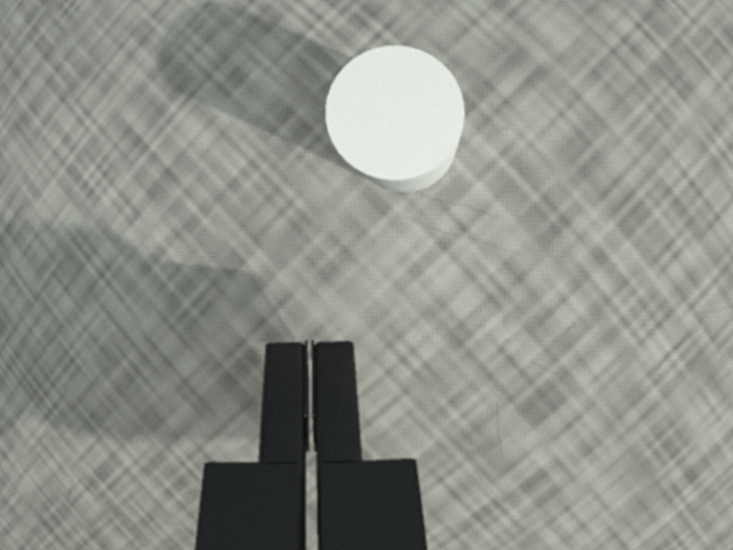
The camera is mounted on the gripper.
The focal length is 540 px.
**how far the spot at pixel x=23, y=526 from the cylinder at x=396, y=116**
21.9 cm

**How far does the camera sit from the cylinder at x=396, y=116?**
11.1 cm

**What's the z-distance of the spot at pixel x=443, y=68 from the camera?**
10.9 cm

**Is the spot at pixel x=23, y=526 nearer the camera than the spot at pixel x=536, y=242 is?**
no

